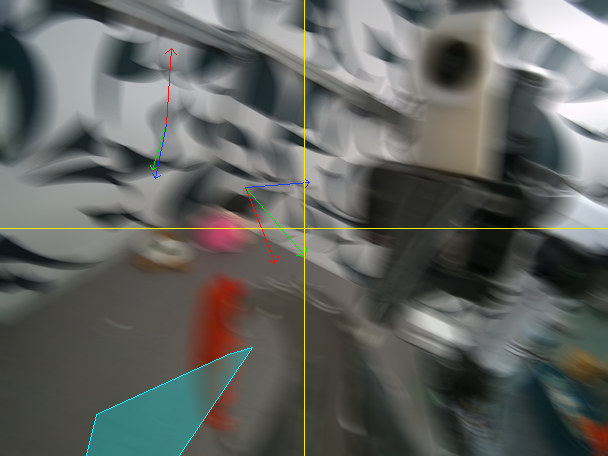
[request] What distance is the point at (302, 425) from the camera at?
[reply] 6.7 centimetres
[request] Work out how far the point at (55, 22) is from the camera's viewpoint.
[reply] 32.8 centimetres
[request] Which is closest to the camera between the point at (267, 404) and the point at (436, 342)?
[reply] the point at (267, 404)
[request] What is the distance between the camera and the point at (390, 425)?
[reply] 6.1 centimetres
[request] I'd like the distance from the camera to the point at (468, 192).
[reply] 12.2 centimetres
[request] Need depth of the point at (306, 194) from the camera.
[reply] 78.5 centimetres
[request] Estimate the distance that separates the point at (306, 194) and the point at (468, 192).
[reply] 67.2 centimetres
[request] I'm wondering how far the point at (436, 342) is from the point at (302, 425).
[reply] 73.1 centimetres
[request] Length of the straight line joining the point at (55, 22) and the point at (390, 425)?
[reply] 49.2 centimetres
